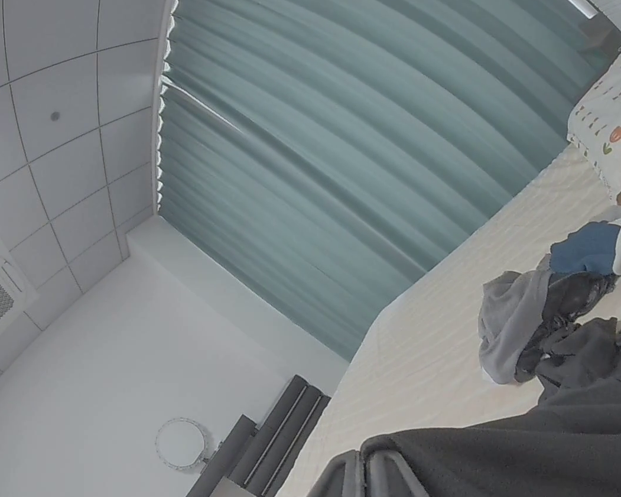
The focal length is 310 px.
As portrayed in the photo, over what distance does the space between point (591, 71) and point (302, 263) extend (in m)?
2.366

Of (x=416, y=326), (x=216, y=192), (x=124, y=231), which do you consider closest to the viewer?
(x=416, y=326)

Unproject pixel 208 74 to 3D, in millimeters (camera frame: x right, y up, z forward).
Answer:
(-752, 1260, 2075)

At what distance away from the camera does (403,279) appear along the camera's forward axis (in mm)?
2173

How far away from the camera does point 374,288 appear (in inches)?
93.78

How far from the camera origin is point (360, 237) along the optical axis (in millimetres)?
2178

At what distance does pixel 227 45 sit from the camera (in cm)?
187.2

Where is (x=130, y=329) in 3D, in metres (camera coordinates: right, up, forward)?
(-1.926, -0.793, 2.974)

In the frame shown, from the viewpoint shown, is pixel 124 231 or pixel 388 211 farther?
pixel 124 231

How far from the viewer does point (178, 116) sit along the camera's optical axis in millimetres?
2467

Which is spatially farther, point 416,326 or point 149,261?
point 149,261

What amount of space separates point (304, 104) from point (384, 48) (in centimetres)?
60.1

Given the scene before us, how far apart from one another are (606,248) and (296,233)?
2.235m

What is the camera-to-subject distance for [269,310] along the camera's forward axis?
3.254 m

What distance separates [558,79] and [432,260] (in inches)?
51.39

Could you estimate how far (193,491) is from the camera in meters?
2.027

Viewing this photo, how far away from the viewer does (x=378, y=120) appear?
1659 mm

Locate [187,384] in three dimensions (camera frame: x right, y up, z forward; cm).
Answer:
(-127.6, -132.1, 282.6)

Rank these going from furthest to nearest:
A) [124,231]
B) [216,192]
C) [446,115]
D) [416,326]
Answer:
1. [124,231]
2. [216,192]
3. [446,115]
4. [416,326]

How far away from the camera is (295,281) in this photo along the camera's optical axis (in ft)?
9.377

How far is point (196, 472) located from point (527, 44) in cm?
388.9

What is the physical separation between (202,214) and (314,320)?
1.544 m

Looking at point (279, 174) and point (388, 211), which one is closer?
point (388, 211)
